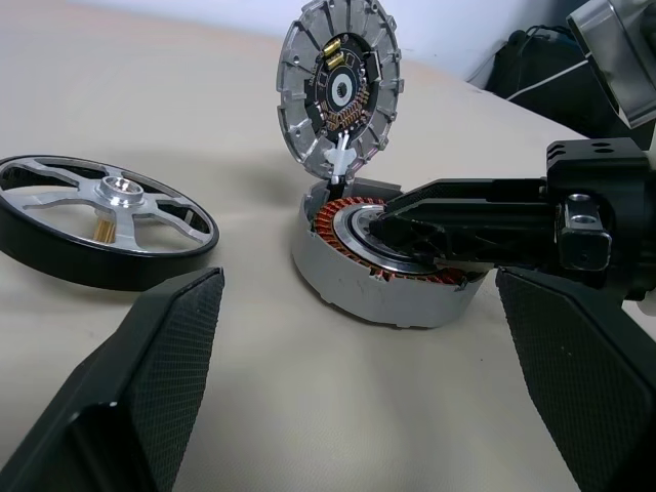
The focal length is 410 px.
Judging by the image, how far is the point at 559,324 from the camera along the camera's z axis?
0.247ft

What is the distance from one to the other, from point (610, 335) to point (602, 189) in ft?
0.29

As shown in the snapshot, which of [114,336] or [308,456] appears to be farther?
[308,456]

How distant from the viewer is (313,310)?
173 millimetres

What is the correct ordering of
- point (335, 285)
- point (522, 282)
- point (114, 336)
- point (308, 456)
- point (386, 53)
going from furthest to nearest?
point (386, 53), point (335, 285), point (308, 456), point (522, 282), point (114, 336)

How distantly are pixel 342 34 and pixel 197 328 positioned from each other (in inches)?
6.75

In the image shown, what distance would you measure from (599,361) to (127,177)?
0.20 metres

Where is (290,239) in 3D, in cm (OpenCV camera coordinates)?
(-2.0, -0.5, 21.5)

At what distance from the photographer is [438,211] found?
0.16m

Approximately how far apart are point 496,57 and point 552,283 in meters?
1.27

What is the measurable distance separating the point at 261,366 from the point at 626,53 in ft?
0.50

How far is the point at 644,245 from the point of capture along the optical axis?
0.13 metres

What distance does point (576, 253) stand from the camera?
0.389 feet

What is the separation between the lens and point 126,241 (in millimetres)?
139

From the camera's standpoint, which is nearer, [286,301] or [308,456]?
[308,456]

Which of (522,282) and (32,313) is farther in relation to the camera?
(32,313)

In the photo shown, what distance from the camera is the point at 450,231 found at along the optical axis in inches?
6.20

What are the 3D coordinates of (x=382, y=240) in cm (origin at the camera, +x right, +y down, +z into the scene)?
(2.5, -0.3, 18.4)

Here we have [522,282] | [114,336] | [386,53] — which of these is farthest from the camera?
[386,53]

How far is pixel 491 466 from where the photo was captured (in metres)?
0.13

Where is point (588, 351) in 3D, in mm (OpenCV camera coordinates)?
(44, 17, 67)

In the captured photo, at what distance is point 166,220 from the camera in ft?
0.55

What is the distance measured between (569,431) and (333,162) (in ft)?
0.55
